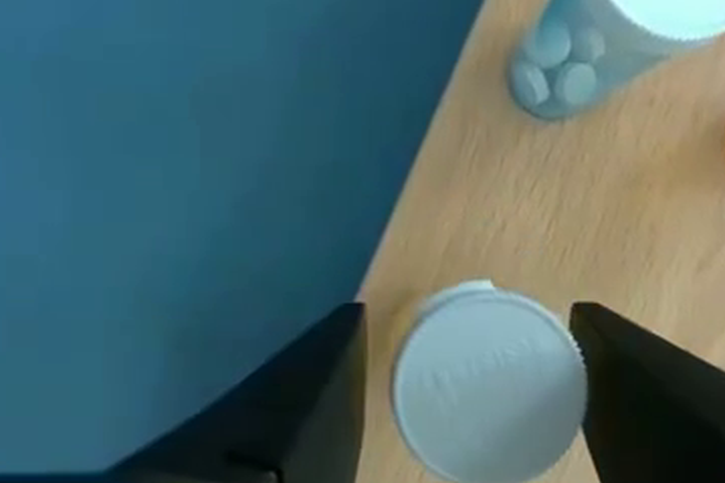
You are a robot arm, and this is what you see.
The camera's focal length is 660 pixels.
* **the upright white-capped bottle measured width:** 0.026 meters
